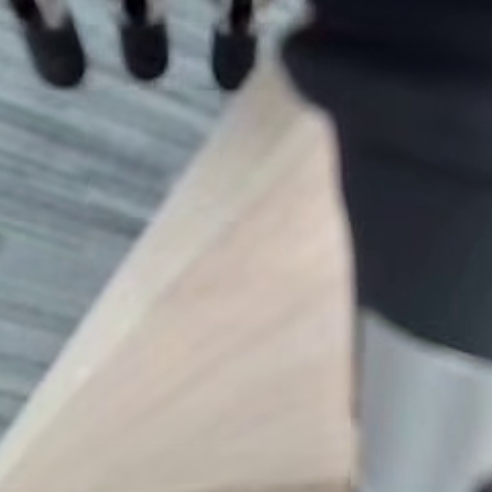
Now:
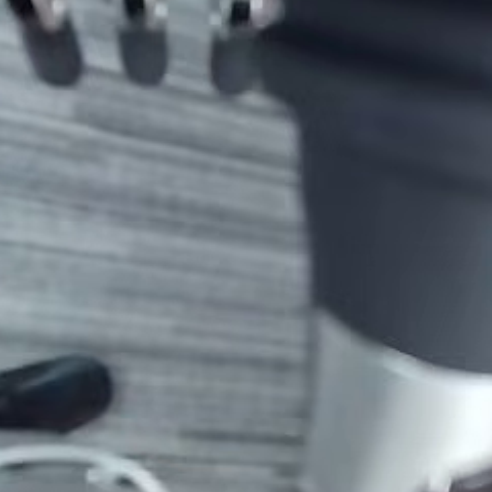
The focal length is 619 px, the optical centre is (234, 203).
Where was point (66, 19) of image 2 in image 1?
on the gripper
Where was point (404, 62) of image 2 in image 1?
on the gripper
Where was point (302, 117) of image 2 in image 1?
on the gripper
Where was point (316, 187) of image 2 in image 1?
on the gripper
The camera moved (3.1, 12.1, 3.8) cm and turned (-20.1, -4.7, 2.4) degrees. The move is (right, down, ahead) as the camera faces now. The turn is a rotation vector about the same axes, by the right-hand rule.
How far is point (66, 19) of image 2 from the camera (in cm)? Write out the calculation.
Same point in image 1: it moves with the camera, so can't triangulate
Estimated depth ≈ 15.9 cm
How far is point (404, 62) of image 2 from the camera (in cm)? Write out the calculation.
Same point in image 1: it moves with the camera, so can't triangulate
Estimated depth ≈ 5.1 cm
